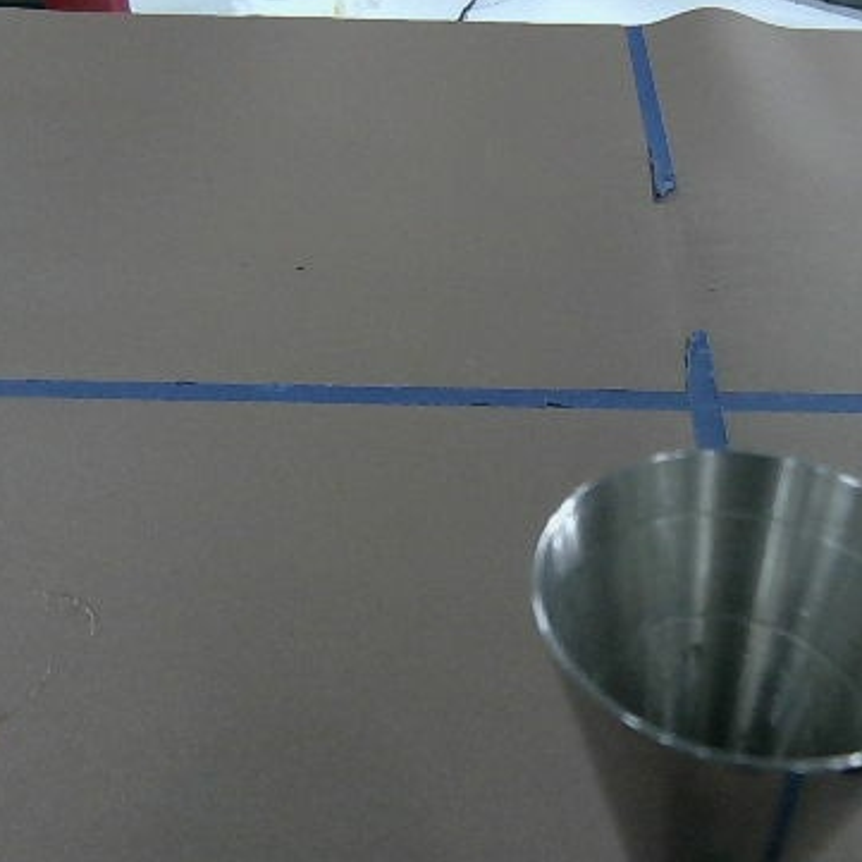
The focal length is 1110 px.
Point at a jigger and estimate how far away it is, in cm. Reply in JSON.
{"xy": [760, 631], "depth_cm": 14.5}
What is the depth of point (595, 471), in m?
0.325
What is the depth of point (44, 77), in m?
0.591
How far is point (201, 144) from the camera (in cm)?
52.0
